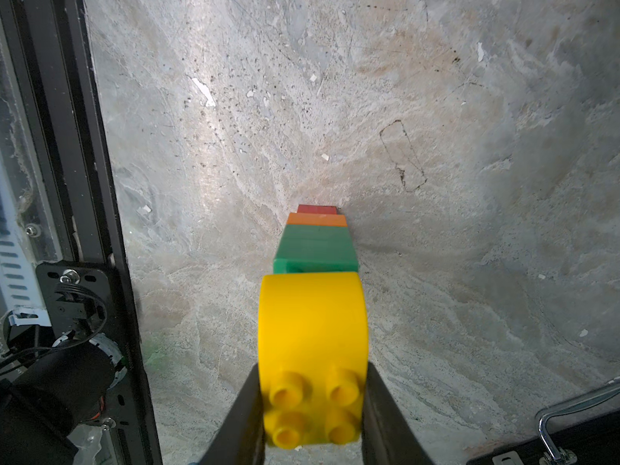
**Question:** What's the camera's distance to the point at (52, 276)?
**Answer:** ~238 mm.

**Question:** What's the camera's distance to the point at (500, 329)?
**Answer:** ~268 mm.

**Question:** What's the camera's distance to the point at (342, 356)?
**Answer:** ~78 mm.

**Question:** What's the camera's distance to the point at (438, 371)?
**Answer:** ~288 mm.

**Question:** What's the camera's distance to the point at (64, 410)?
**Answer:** ~227 mm.

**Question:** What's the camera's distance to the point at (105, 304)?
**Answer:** ~253 mm.

